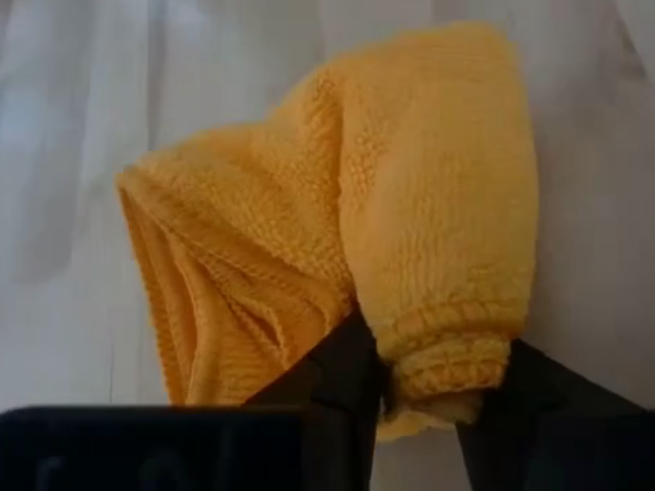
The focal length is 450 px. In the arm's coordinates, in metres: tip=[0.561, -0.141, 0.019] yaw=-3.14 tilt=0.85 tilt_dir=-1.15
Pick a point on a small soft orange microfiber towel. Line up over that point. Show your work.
Small soft orange microfiber towel: pixel (403, 203)
Spot straight below the gripper: (419, 326)
Gap right in the image ≈ 0.010 m, ignoring height (the point only appears left of the landing spot because of the viewpoint)
Gap up in the image ≈ 0.014 m
Image right, in the arm's axes = (cos(yaw), sin(yaw)) = (cos(-3.14), sin(-3.14)) = (-1.000, -0.002)
Image up, in the arm's axes = (-sin(yaw), cos(yaw)) = (0.002, -1.000)
Move = gap right × image right + gap up × image up = 0.010 × (-1.000, -0.002) + 0.014 × (0.002, -1.000) = (-0.010, -0.014) m
New position = tip + move = (0.561, -0.141) + (-0.010, -0.014) = (0.551, -0.155) m
Length of the move = √((-0.010)² + (-0.014)²) = 0.017 m
Lined up before moving (within 0.02 m)? 0.017 < 0.02, so yes
